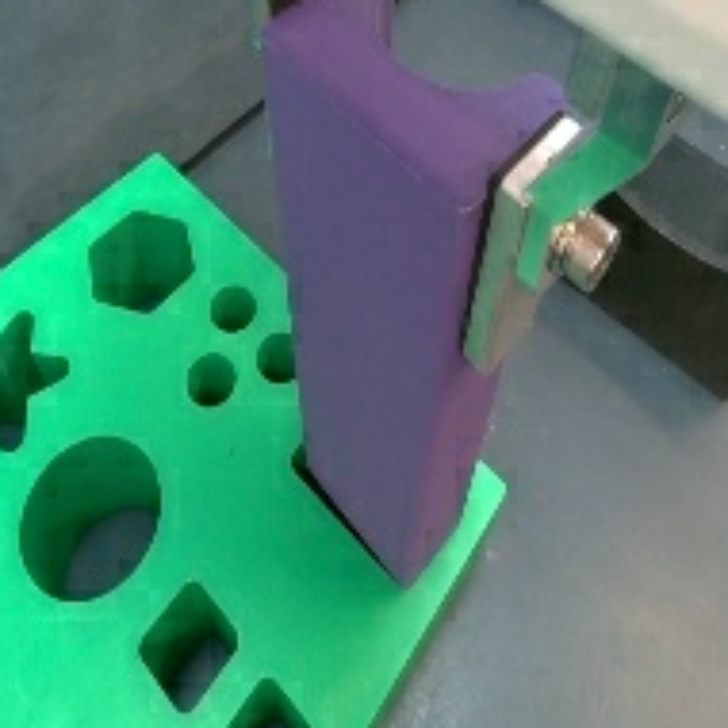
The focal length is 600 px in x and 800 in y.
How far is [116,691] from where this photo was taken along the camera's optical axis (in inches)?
8.06

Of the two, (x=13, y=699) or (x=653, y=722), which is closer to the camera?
(x=13, y=699)

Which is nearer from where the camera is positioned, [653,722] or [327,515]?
[327,515]

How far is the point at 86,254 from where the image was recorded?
0.290 m

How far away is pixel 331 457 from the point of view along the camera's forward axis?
0.211 m

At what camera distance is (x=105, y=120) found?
1.165 ft

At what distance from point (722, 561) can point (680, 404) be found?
7.0 centimetres

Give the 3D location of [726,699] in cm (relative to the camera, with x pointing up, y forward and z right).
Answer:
(-11.2, 26.9, 16.1)

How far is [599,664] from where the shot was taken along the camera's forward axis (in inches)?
10.71

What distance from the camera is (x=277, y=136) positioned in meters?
0.138

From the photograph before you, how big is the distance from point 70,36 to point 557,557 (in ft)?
1.126

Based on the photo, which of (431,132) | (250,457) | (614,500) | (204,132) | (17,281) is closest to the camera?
(431,132)

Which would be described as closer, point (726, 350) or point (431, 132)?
point (431, 132)

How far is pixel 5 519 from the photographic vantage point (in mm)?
228

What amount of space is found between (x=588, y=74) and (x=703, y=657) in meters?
0.258

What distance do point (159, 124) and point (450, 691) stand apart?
30.0 centimetres

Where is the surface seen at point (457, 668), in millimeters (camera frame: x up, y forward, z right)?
(-101, 266, 41)

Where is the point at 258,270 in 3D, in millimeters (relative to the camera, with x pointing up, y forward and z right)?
(35, 294, -52)

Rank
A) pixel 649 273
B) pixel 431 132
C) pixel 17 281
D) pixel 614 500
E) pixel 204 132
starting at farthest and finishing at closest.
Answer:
pixel 204 132
pixel 649 273
pixel 614 500
pixel 17 281
pixel 431 132

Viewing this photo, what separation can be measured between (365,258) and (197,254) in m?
0.184

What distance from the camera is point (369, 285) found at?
138mm

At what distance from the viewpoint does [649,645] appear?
278 millimetres

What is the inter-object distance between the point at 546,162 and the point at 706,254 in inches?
10.16
